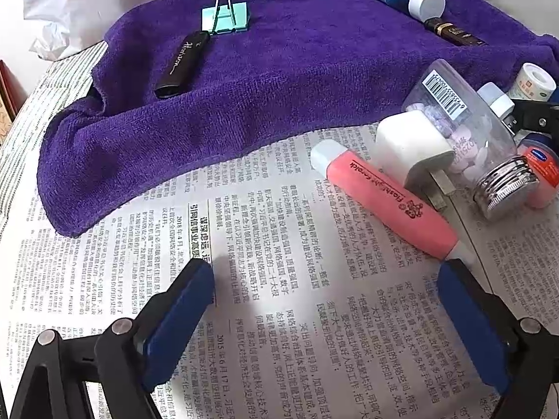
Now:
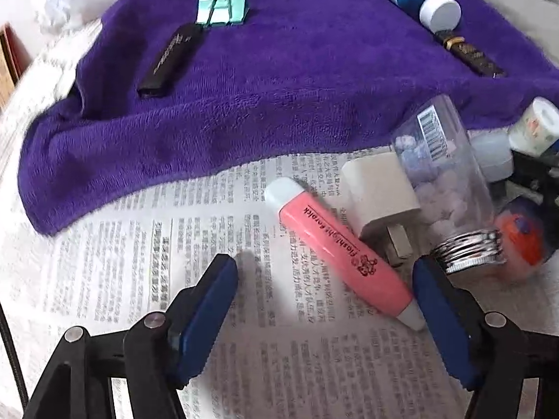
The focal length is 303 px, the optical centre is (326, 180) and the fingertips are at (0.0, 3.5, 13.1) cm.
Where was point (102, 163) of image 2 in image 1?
[130, 154]
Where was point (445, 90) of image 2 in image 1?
[446, 58]
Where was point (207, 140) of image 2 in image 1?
[240, 117]
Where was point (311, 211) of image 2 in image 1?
[356, 165]
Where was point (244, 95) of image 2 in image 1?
[273, 72]
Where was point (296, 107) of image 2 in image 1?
[320, 81]
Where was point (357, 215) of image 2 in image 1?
[399, 164]
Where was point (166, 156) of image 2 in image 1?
[197, 140]
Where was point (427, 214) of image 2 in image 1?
[456, 163]
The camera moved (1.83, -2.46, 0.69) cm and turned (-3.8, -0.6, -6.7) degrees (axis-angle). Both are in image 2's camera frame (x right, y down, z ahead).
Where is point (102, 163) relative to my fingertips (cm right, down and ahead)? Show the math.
Match in image 1: (130, 154)
Lens distortion: too large to triangulate
Estimated depth ≈ 11.8 cm
Right of the camera ≈ -11.0 cm
Down from the camera ≈ -0.8 cm
Offset = (right, down, depth) - fingertips = (-11.0, -0.8, 11.8) - (0.0, 3.5, 13.1) = (-11.0, -4.3, -1.3) cm
Between the fingers? no
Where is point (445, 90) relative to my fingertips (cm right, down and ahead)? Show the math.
Match in image 1: (446, 58)
Lens distortion: too large to triangulate
Estimated depth ≈ 13.6 cm
Right of the camera ≈ 5.9 cm
Down from the camera ≈ -4.5 cm
Offset = (right, down, depth) - fingertips = (5.9, -4.5, 13.6) - (0.0, 3.5, 13.1) = (5.9, -8.0, 0.5) cm
Between the fingers? no
